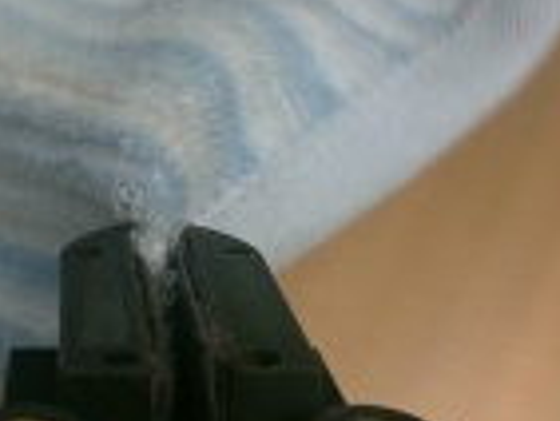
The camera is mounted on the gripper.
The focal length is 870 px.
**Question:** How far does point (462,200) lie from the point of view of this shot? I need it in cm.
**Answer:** It's roughly 23.9 centimeters from the lens.

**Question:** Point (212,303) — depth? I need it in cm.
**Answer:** Depth: 9.0 centimeters.

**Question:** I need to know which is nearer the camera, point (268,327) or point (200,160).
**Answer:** Point (268,327) is the nearer one.

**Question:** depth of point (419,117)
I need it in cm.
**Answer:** Roughly 16.9 centimeters.

